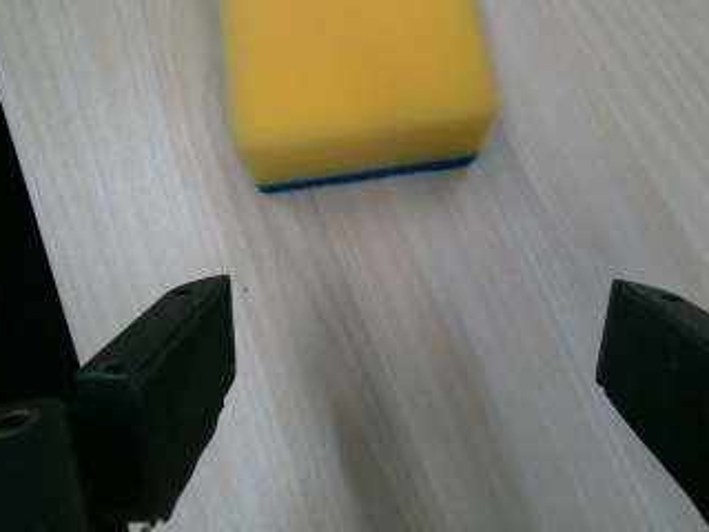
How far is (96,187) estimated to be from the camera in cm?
15.8

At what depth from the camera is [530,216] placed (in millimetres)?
151

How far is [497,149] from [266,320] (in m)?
0.092

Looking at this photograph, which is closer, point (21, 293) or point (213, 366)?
point (213, 366)

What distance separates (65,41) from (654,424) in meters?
0.203

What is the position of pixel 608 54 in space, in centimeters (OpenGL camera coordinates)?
(8.6, 7.2, -16.0)

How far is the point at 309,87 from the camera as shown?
12.4 cm

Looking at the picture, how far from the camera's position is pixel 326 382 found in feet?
0.473

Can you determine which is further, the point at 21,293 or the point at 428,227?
the point at 21,293

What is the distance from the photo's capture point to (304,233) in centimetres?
15.3

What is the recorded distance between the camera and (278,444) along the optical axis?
141mm

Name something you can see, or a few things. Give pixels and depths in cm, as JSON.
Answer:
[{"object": "sponge", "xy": [351, 83], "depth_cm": 12.4}]

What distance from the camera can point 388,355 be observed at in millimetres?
145

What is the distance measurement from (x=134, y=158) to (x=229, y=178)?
0.107 ft

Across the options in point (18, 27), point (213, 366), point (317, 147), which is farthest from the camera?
point (18, 27)

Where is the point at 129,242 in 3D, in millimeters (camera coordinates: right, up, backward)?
(-71, 7, -154)

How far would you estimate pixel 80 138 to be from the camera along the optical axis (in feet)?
0.528

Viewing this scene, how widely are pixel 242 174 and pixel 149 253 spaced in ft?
0.127
